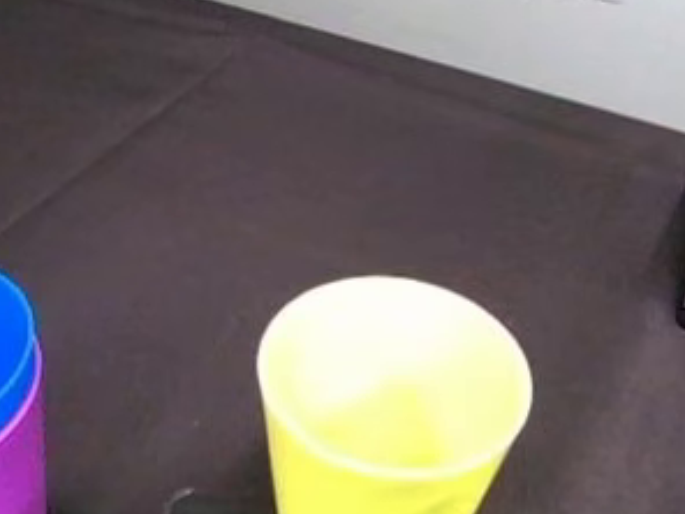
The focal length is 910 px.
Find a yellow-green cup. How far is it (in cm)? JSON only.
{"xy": [394, 385], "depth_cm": 24.8}
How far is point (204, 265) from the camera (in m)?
0.370
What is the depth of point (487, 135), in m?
0.451
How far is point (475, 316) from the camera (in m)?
0.226
